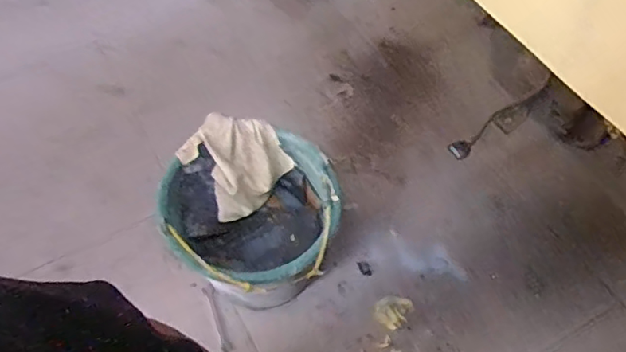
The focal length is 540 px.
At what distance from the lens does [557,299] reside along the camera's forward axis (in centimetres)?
95.8

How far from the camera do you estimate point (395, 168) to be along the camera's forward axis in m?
1.120

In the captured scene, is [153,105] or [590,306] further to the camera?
[153,105]

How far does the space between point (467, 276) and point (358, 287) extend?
8.00 inches

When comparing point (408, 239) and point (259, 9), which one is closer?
point (408, 239)

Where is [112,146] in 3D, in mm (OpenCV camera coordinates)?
(-441, -64, 1198)

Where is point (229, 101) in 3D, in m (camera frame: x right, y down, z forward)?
(-0.193, -0.173, 1.262)

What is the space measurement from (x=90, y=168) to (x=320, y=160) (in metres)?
0.568

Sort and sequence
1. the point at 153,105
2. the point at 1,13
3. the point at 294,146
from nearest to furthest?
1. the point at 294,146
2. the point at 153,105
3. the point at 1,13

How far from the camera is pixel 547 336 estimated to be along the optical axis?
0.921 m

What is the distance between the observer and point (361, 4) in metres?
1.415

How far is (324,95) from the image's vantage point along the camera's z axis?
1243 mm

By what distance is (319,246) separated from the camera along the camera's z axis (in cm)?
79.4

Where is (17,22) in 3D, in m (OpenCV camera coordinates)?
(-0.782, -0.405, 1.436)

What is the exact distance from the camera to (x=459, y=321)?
3.071 feet

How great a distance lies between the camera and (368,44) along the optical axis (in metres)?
1.338

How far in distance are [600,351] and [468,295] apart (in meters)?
0.222

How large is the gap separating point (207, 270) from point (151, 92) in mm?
649

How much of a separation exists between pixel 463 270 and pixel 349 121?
1.322 ft

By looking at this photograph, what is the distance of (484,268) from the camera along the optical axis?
100.3 cm

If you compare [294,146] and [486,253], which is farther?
[486,253]

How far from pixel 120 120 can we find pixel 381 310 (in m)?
0.724

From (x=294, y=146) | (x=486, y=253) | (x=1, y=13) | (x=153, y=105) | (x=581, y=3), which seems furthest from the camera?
(x=1, y=13)
